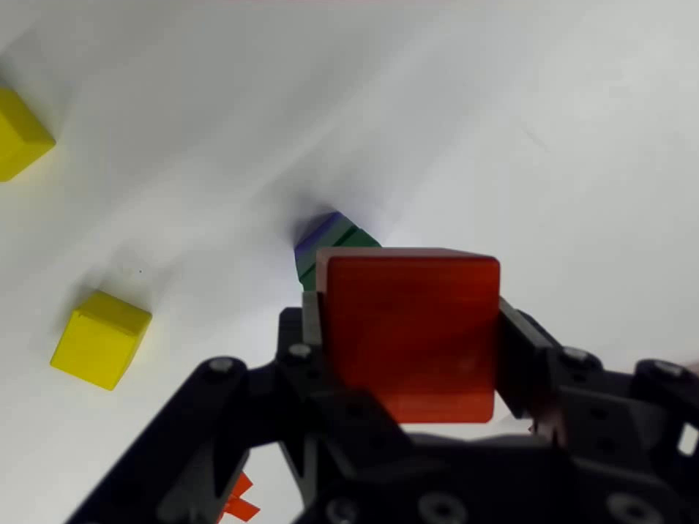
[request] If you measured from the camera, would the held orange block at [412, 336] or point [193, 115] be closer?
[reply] The held orange block at [412, 336] is nearer.
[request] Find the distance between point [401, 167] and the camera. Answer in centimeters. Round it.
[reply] Looks like 42 centimeters.
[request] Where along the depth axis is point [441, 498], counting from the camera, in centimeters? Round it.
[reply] 8 centimeters.
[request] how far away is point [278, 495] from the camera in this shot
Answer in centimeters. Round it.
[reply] The depth is 46 centimeters.
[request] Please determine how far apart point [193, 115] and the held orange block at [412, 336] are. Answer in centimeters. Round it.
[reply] The distance is about 30 centimeters.
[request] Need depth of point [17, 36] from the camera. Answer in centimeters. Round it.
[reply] 36 centimeters or so.
